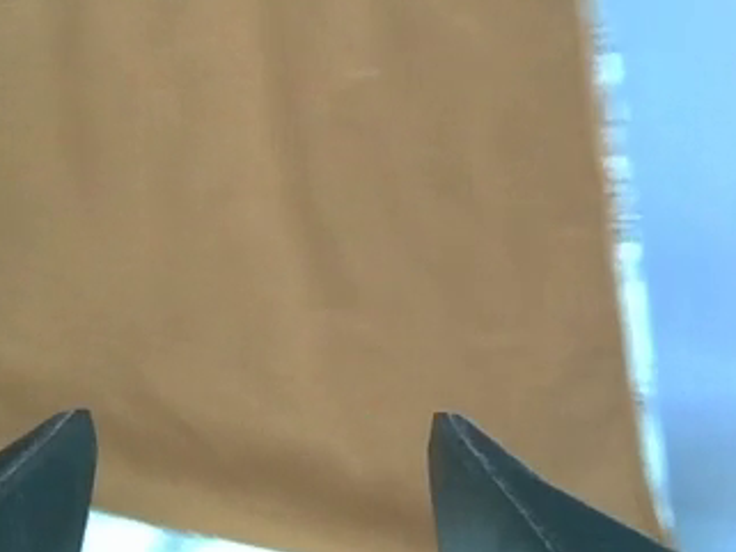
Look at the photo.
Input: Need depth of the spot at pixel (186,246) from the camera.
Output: 249 mm.
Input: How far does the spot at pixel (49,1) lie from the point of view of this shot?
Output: 211 mm.
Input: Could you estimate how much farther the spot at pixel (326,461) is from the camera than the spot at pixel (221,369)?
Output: 41 mm.
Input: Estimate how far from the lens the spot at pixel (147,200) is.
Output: 238 mm.
